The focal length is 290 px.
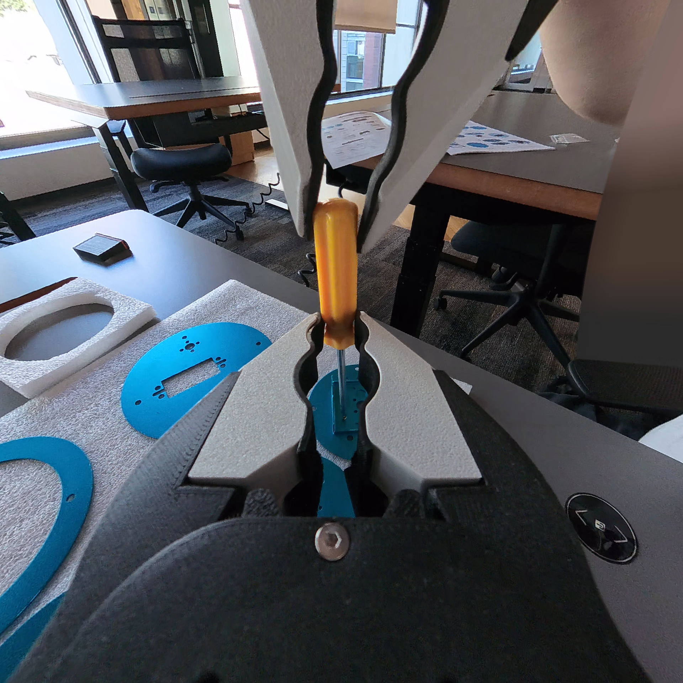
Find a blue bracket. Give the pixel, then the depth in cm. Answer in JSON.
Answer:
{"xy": [342, 410], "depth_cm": 20.6}

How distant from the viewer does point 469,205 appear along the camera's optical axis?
1.564ft

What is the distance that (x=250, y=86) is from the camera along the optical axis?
1387mm

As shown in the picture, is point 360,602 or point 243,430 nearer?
point 360,602

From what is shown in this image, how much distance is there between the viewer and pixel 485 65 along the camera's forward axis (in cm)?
7.3

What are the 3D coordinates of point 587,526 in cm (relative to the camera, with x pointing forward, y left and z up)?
(16.6, -14.2, -10.7)

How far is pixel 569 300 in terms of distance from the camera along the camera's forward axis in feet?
4.80

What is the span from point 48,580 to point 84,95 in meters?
1.60

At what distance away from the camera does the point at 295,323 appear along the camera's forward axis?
284mm

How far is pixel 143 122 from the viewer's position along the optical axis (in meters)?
1.06

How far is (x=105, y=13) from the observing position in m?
2.12

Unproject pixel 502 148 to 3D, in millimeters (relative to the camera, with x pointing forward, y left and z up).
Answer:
(521, -292, 351)

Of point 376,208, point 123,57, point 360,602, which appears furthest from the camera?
point 123,57

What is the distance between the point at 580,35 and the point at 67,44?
3687 millimetres

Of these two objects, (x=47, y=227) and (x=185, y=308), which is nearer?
(x=185, y=308)

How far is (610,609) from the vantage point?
0.14 metres

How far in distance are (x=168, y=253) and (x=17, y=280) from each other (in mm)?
165

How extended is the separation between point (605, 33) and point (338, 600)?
1.103 feet
